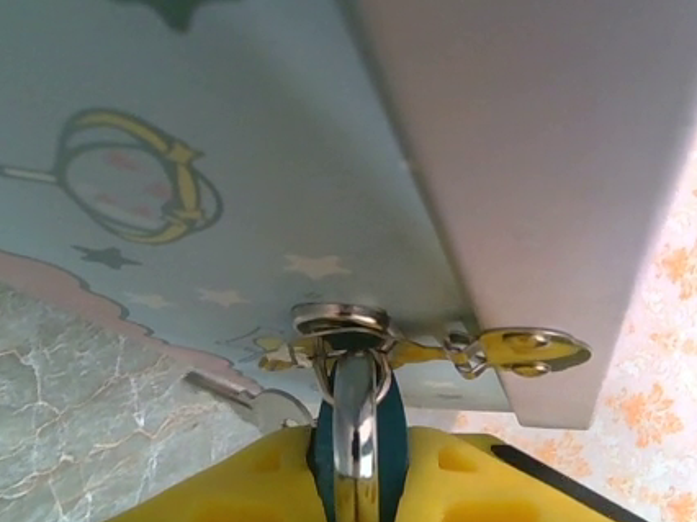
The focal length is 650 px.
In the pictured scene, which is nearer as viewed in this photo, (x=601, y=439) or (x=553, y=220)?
(x=553, y=220)

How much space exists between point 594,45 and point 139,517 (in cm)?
6.3

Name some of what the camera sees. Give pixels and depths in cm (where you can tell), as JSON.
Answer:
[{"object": "tin box", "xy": [82, 82]}, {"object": "padlock", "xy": [390, 429], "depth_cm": 7.8}]

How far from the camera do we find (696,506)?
0.58 metres

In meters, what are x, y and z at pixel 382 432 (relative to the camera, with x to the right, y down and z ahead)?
(0.004, 0.020, 0.077)

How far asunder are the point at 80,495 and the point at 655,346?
0.56m

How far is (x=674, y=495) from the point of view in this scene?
1.911 ft

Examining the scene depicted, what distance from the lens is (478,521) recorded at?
0.07 metres

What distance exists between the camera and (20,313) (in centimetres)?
13.5

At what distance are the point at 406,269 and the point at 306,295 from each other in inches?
0.57

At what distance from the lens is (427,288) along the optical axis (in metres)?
0.07

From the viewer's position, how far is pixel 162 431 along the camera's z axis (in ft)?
0.63

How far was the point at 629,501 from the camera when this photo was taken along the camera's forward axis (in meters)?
0.60

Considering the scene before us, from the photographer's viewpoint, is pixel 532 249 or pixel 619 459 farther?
pixel 619 459

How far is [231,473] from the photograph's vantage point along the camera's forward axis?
0.261ft

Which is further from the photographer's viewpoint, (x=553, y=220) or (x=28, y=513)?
(x=28, y=513)

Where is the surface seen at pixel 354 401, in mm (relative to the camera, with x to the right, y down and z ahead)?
(1, 15, 68)
